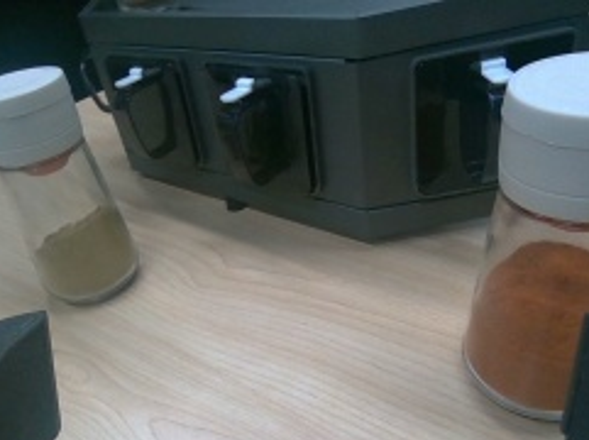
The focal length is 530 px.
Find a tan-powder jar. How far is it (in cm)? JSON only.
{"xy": [54, 184], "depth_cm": 32.1}
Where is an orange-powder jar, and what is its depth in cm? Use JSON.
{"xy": [587, 231], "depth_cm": 18.7}
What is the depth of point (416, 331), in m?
0.316
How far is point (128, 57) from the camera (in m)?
0.432
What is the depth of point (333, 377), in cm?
29.8
